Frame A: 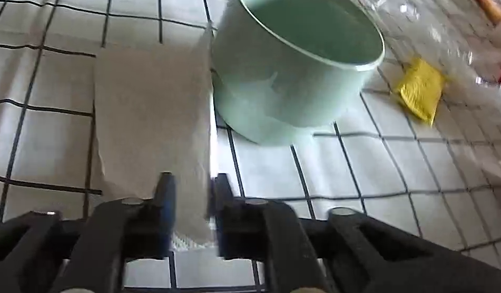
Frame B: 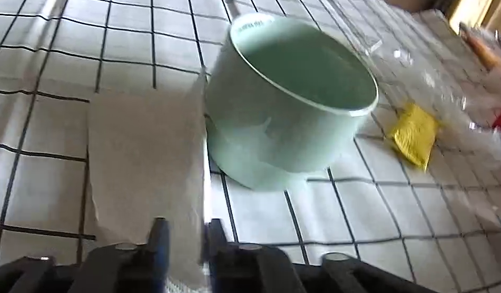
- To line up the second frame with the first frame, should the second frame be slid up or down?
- Up.
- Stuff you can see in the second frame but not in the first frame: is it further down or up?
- Up.
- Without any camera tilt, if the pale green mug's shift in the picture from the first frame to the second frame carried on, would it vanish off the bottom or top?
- Bottom.
